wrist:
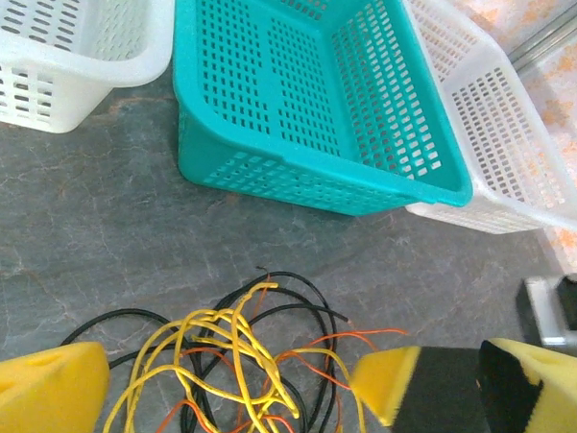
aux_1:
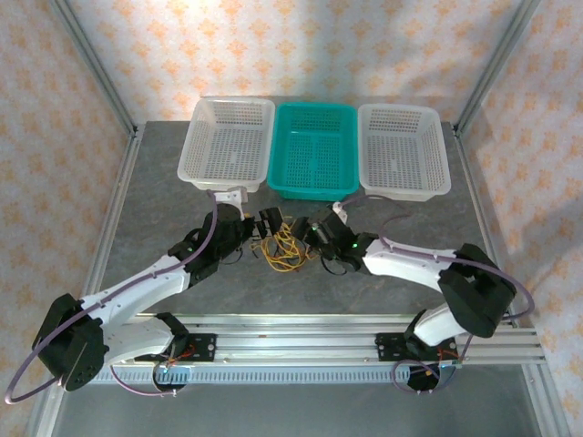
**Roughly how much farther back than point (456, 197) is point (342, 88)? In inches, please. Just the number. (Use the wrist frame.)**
6.1

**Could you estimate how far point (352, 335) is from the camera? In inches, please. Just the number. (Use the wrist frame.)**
12.6

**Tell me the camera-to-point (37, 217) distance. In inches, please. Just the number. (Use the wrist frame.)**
8.9

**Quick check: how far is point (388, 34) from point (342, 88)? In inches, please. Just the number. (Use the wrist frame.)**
3.1

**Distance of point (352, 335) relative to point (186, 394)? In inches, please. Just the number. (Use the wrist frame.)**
5.9

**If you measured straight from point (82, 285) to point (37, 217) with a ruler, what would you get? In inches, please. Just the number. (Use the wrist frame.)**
2.0

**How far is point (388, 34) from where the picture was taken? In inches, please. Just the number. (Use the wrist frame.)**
17.0

